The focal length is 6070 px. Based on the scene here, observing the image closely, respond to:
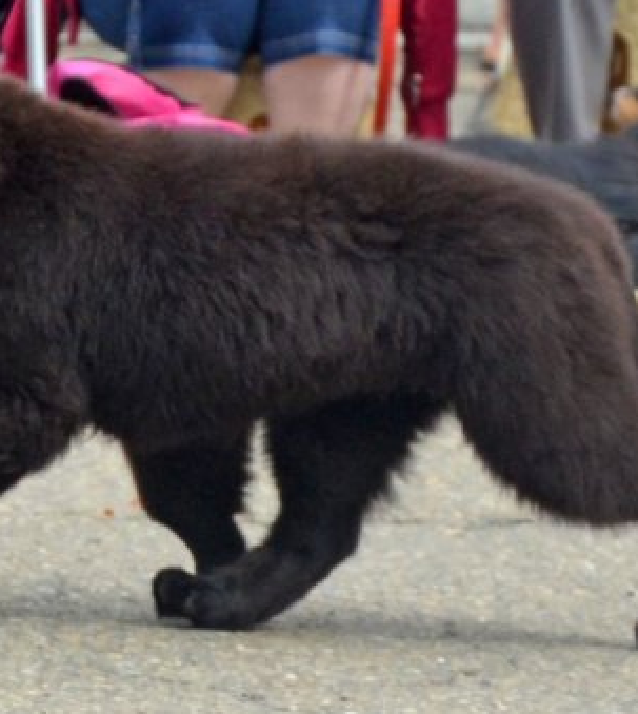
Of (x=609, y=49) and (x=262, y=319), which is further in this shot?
(x=609, y=49)

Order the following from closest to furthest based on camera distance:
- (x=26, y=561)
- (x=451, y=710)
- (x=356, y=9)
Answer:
(x=451, y=710), (x=26, y=561), (x=356, y=9)

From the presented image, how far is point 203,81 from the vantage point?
13529 millimetres

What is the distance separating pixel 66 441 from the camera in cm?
863

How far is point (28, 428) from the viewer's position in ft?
27.9

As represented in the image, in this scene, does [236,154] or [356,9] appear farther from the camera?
[356,9]

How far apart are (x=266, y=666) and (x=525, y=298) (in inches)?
25.1

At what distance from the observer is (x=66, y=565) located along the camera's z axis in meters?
9.74

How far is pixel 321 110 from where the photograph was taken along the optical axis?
44.4 ft

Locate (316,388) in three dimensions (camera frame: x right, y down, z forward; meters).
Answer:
(0.00, 0.05, 8.66)

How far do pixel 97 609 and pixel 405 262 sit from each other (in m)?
0.89

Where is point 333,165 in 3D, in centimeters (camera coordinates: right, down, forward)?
(2, -28, 877)

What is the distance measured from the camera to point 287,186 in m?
8.70

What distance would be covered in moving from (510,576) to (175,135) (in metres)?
1.32

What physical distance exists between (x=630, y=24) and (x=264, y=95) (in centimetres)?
138

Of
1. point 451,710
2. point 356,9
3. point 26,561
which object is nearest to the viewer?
point 451,710

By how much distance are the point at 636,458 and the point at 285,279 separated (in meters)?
0.57

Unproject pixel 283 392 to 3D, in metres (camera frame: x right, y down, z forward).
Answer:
(-0.05, 0.05, 8.64)

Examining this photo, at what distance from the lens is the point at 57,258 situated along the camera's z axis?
28.2 feet

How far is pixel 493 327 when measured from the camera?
859 cm

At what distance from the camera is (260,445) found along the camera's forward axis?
9.25 metres

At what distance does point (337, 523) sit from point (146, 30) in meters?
4.58

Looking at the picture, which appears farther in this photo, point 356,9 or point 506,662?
point 356,9
